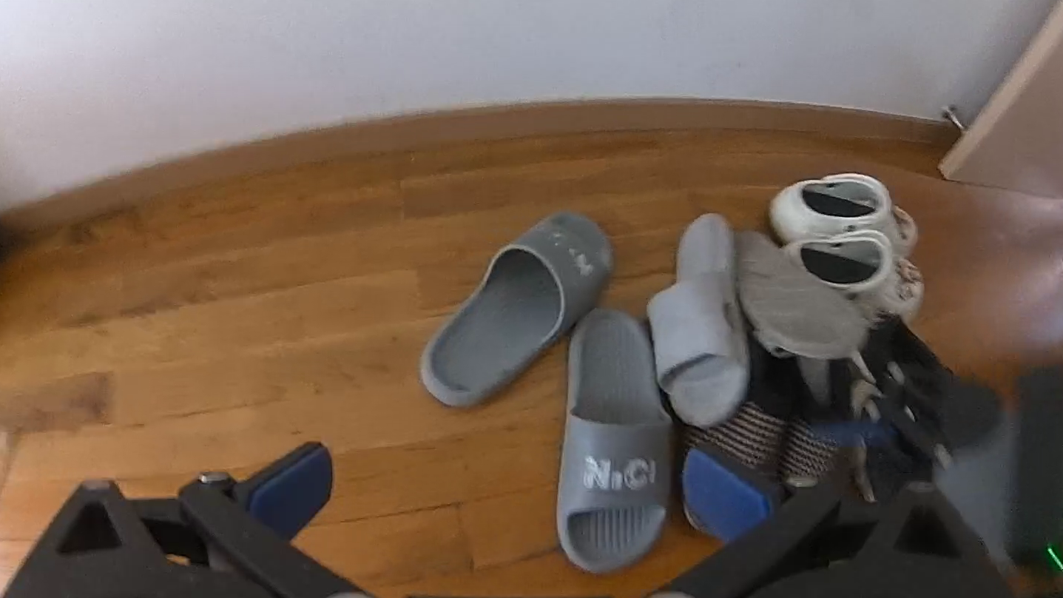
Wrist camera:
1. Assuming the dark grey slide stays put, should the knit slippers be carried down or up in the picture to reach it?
up
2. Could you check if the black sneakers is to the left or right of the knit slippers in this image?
right
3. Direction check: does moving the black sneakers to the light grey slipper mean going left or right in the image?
left
